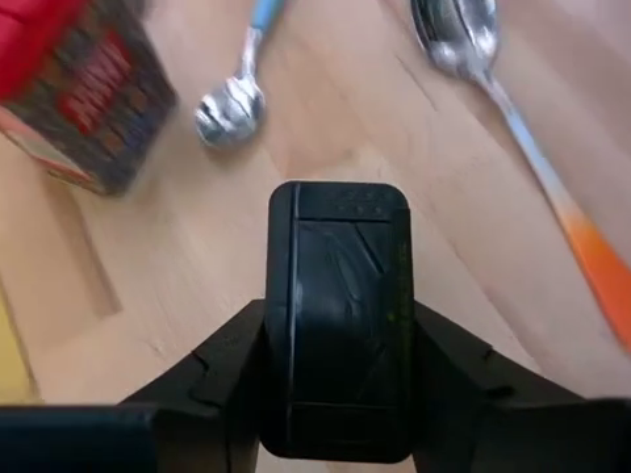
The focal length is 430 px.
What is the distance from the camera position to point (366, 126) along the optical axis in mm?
199

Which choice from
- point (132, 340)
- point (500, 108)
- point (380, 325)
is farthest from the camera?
point (500, 108)

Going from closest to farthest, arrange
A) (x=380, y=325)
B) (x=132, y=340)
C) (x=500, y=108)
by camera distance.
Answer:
1. (x=380, y=325)
2. (x=132, y=340)
3. (x=500, y=108)

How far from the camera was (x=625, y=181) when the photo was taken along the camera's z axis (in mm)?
192

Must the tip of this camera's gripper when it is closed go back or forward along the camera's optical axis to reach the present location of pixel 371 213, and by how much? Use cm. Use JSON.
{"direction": "back", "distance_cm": 1.9}

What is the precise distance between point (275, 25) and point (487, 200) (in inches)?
5.36

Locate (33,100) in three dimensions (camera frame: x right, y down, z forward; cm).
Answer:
(-8.9, -4.3, 12.8)

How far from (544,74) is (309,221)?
0.584 feet

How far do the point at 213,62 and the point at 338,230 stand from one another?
16.3 cm

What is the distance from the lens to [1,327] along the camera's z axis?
17.0 cm

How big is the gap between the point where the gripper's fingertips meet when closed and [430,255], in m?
0.086

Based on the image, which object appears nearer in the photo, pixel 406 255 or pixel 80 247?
pixel 406 255

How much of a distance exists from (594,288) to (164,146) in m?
0.195

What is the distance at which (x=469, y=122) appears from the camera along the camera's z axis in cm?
20.1

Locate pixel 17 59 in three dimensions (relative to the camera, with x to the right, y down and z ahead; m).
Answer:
(-0.088, -0.052, 0.119)

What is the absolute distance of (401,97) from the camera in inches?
8.04

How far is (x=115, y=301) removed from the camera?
175 millimetres

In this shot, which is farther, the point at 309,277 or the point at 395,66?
the point at 395,66

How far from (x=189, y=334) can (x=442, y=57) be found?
16.8 cm

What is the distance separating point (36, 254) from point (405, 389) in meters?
0.175

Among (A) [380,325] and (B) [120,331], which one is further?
(B) [120,331]

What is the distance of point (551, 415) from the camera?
0.155ft

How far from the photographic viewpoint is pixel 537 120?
0.201 m

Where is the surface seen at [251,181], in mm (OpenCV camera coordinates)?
(-29, -25, 193)

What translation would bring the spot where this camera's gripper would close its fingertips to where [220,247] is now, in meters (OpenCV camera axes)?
(-0.044, -0.015, 0.074)

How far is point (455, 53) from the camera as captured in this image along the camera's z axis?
20.0 centimetres

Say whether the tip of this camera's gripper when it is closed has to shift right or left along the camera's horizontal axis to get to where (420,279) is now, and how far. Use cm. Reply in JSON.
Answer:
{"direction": "right", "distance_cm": 4.0}
